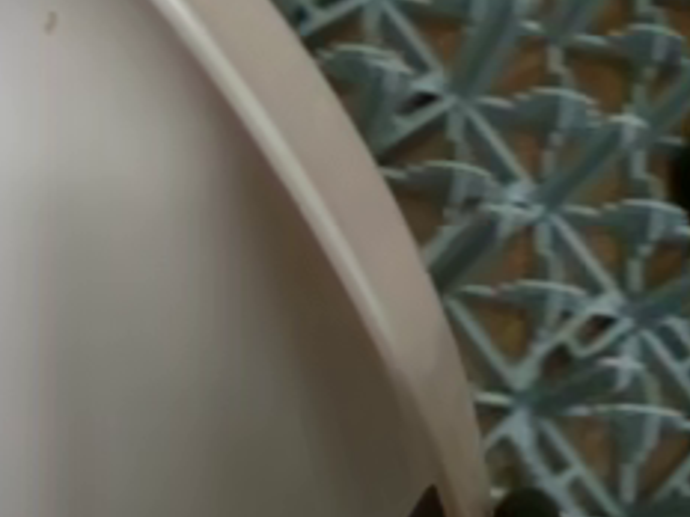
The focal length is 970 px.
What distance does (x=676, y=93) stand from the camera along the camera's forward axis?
14.82 inches

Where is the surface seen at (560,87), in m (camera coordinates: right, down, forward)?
(0.087, -0.068, 0.375)

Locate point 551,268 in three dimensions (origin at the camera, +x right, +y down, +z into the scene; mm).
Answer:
(76, 4, 349)

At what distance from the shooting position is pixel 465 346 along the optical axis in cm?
33.5

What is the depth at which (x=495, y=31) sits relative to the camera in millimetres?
354

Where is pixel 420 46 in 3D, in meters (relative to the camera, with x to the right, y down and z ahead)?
(0.030, -0.082, 0.368)

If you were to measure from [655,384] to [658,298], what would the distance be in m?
0.032

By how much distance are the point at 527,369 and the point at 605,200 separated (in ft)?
0.255

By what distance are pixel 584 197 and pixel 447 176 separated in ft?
0.182

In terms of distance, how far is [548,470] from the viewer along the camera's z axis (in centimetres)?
32.8

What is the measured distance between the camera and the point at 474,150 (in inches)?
14.35

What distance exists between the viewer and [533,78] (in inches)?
14.88

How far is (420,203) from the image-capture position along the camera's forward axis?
1.158 ft

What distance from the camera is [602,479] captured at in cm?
33.1

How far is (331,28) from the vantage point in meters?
0.365
